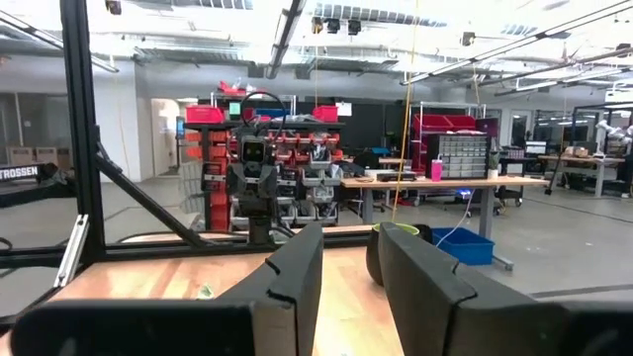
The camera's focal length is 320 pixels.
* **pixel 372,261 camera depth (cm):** 59.2
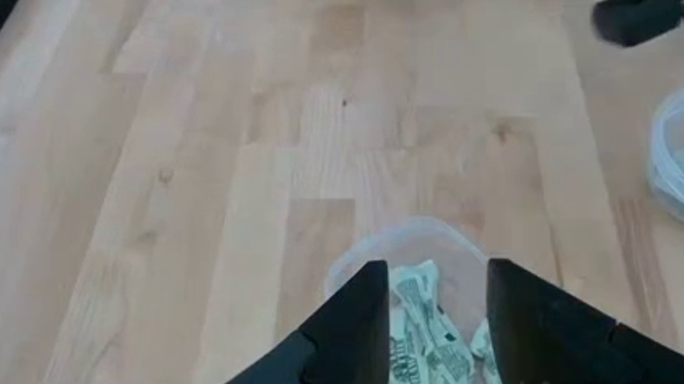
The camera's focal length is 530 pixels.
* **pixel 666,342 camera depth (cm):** 31.5
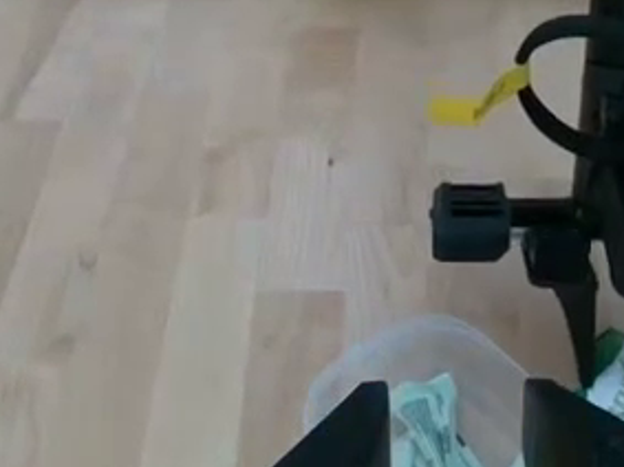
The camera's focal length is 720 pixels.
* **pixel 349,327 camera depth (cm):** 37.6
